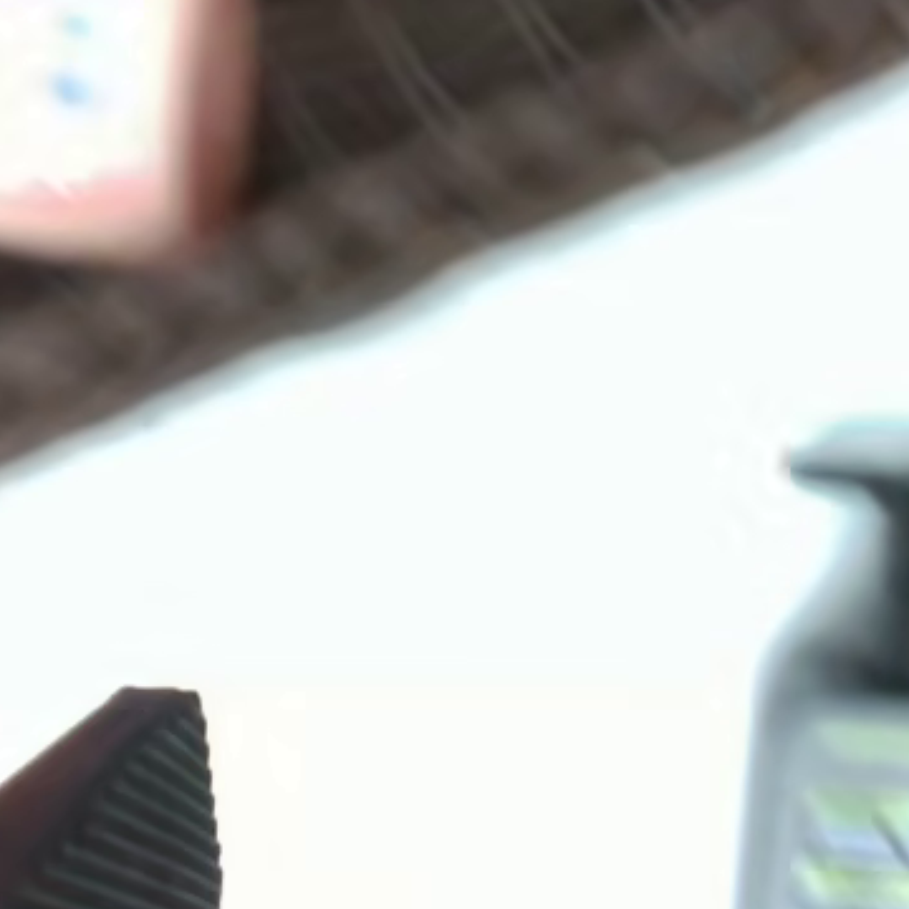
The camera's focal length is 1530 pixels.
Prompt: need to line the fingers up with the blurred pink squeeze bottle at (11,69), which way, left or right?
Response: Pretty sure it's left.

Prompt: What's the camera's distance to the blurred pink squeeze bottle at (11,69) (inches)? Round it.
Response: That's 8 inches.

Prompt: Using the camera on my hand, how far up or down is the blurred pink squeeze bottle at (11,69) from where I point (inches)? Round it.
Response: Target offset 1 inch up.

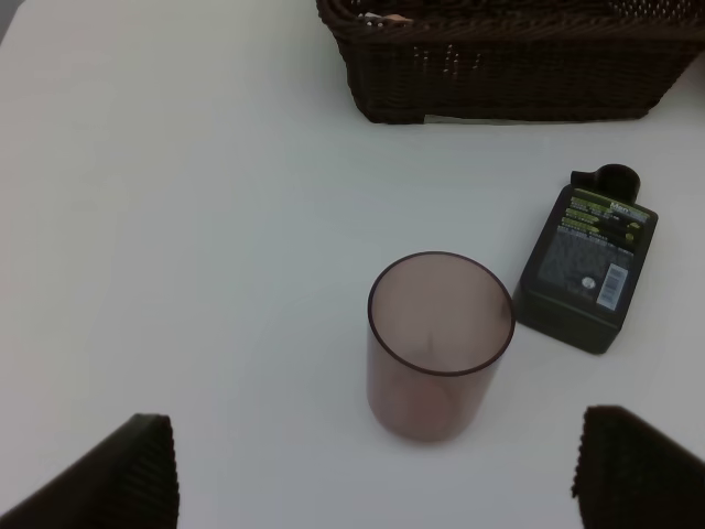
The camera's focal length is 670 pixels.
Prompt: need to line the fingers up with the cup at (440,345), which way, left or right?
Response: Pretty sure it's right.

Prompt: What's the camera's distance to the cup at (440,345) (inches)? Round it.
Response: That's 14 inches.

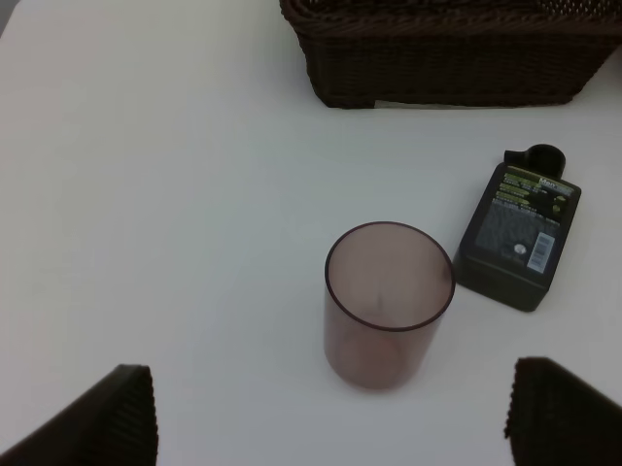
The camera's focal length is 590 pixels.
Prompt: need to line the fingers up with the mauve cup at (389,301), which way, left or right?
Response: Pretty sure it's right.

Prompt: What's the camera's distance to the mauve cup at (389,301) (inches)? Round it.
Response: That's 14 inches.

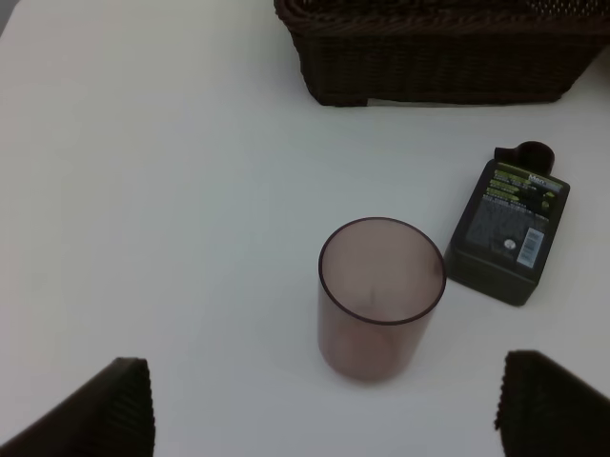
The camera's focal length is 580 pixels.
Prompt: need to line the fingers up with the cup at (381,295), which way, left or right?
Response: Pretty sure it's right.

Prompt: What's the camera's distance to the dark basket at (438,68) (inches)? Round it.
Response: That's 18 inches.

